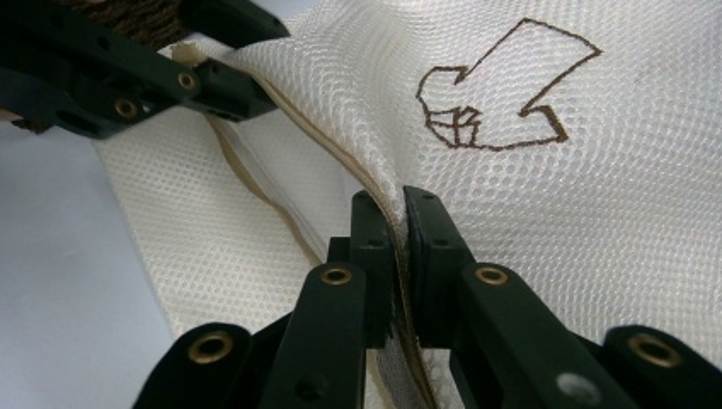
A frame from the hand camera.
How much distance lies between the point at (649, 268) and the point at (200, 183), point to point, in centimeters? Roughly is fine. 20 cm.
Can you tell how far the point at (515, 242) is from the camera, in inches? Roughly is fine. 5 in.
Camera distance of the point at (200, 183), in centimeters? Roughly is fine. 18 cm.
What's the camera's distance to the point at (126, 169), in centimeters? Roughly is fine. 18 cm.
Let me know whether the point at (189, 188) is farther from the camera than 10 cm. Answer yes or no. Yes.
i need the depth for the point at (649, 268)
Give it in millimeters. 145 mm.
